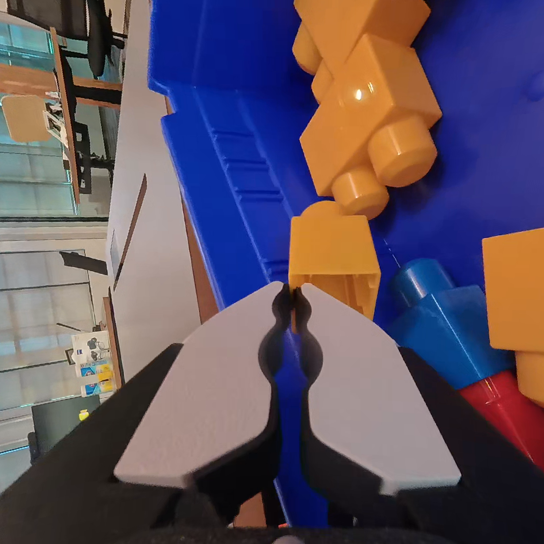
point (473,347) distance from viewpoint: 4.9 inches.
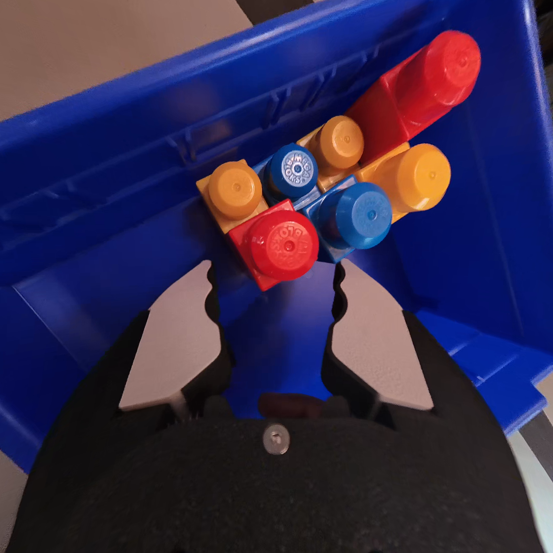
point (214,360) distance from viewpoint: 2.8 inches.
